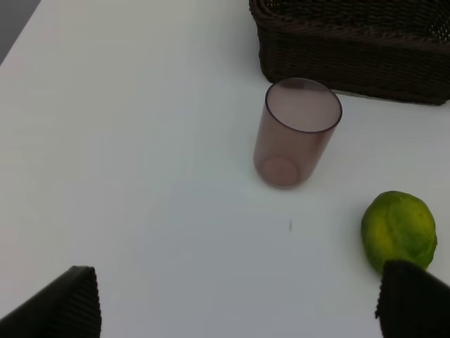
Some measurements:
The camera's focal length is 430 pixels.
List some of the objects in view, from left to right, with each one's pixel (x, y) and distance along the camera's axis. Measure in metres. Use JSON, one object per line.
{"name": "translucent pink cup", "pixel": [299, 117], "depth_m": 0.409}
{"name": "dark brown wicker basket", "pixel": [399, 50], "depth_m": 0.456}
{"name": "green round fruit", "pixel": [400, 225], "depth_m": 0.362}

